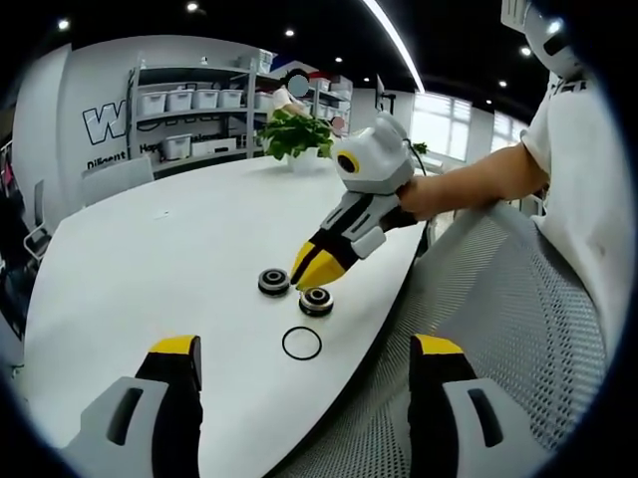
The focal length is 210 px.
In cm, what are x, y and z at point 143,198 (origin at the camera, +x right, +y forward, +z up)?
(-66.0, 60.1, 17.0)

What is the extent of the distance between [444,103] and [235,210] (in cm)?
606.1

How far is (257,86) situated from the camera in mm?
2505

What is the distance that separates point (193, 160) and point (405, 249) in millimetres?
2268

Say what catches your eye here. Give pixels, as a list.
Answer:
- pale wall (55, 110)

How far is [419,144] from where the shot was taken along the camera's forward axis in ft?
11.998

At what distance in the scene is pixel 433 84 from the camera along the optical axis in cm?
354.9

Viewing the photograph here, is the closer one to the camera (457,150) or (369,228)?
(369,228)

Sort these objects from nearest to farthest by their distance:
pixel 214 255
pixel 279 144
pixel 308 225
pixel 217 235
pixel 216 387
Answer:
1. pixel 216 387
2. pixel 214 255
3. pixel 217 235
4. pixel 308 225
5. pixel 279 144

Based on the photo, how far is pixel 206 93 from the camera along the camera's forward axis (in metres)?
1.593

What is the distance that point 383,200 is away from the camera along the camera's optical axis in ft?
0.649

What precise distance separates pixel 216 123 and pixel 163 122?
2.661 ft

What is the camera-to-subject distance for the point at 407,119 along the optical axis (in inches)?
180.19

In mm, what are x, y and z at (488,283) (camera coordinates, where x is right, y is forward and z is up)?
(185, 164, -43)

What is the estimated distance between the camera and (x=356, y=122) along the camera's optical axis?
5.137 meters

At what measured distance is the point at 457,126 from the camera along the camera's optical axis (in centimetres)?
390.5

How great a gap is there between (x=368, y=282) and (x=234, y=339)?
20.7cm

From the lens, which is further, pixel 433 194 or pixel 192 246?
pixel 192 246
